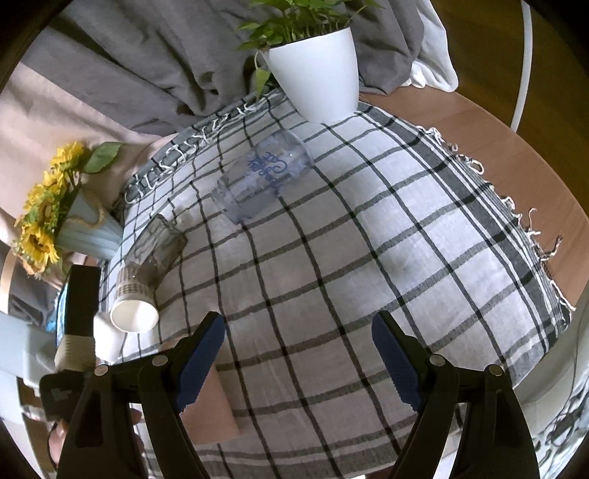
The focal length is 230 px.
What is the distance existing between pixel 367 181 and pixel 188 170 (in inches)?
13.88

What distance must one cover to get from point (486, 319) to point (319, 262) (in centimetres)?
17.8

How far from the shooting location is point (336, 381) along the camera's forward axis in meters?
0.17

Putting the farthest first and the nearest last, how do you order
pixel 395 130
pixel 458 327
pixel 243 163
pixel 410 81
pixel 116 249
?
pixel 116 249
pixel 410 81
pixel 395 130
pixel 243 163
pixel 458 327

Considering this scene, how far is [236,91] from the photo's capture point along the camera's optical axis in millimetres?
365

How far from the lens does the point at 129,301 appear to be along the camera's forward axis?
0.22 m

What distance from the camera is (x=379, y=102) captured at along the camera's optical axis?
0.32 meters

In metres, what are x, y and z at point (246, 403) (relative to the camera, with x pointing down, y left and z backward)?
(0.151, 0.052, -0.188)

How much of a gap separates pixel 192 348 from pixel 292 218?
0.20 m

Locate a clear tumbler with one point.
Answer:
[263,177]

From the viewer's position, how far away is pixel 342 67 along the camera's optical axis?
23.5cm

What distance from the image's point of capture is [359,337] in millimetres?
185

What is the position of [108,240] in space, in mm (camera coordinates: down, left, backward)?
(-28, 421, -373)

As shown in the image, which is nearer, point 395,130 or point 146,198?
point 395,130

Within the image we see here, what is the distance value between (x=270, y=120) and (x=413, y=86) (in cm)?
30.3

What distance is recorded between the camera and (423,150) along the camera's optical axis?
23.9cm

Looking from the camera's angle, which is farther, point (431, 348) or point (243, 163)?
point (243, 163)

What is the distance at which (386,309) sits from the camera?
18.7 centimetres
